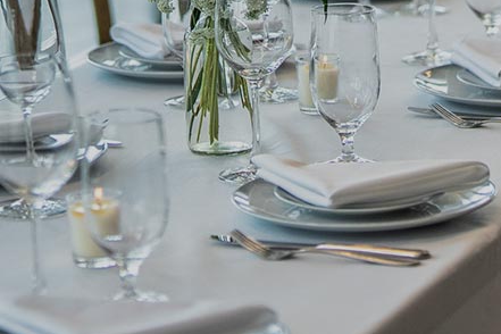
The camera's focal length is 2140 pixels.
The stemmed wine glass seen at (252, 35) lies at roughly 7.4ft from the camera.
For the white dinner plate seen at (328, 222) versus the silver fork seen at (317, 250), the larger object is the white dinner plate.
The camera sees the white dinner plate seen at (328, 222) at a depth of 6.9ft.
